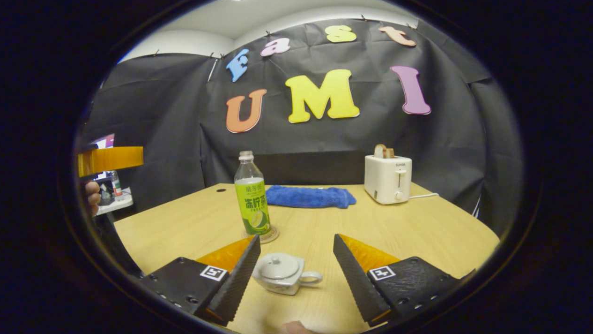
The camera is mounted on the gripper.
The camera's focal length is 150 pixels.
which is nearer, the table at (419, 232) or the white toaster at (388, 178)
The table.
which is nearer, the round coaster at (264, 238) or point (258, 101)
The round coaster at (264, 238).
which is nearer, the blue cloth at (310, 197) or point (197, 110)
The blue cloth at (310, 197).
which is nearer, the small white teapot at (282, 274) or point (342, 224)
The small white teapot at (282, 274).
